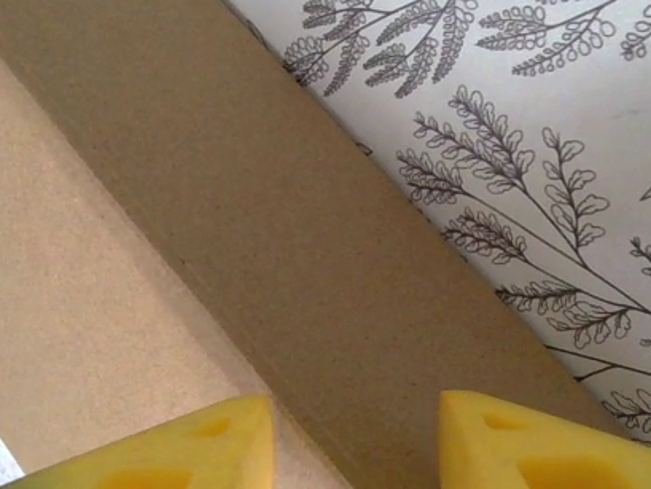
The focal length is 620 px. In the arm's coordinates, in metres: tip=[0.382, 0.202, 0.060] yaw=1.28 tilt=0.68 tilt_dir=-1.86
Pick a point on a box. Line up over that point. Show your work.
Box: pixel (140, 233)
Going straight down, the gripper lands at: (356, 422)
Error right in the image: about -0.036 m
Error up in the image: about 0.025 m
Image right, in the arm's axes = (cos(yaw), sin(yaw)) = (cos(1.28), sin(1.28)) = (0.287, 0.958)
Image up, in the arm's axes = (-sin(yaw), cos(yaw)) = (-0.958, 0.287)
Move = error right * image right + error up * image up = -0.036 * (0.287, 0.958) + 0.025 * (-0.958, 0.287) = (-0.034, -0.027) m
Goal = tip + move = (0.382, 0.202) + (-0.034, -0.027) = (0.348, 0.175) m
Distance to move = sqrt((-0.034)^2 + (-0.027)^2) = 0.043 m
Lined up before the move (within 0.02 m)? 0.043 >= 0.02, so no
